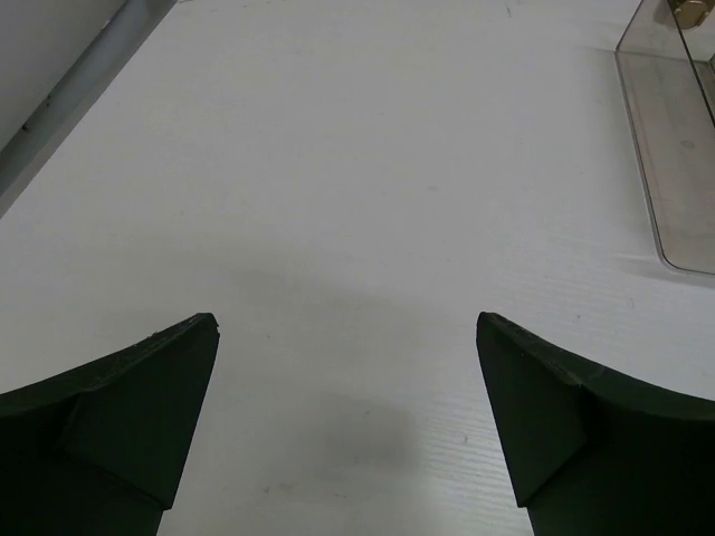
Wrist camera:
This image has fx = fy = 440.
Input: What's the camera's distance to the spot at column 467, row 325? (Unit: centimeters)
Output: 22.8 centimeters from the camera.
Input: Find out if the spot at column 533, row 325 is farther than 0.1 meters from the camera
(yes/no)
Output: Yes
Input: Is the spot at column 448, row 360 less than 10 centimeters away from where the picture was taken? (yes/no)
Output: No
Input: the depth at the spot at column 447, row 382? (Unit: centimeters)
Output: About 21.2 centimeters.
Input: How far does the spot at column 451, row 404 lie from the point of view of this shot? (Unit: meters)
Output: 0.207 meters or so.
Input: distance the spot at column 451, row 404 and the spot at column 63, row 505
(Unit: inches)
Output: Straight line: 6.4 inches.
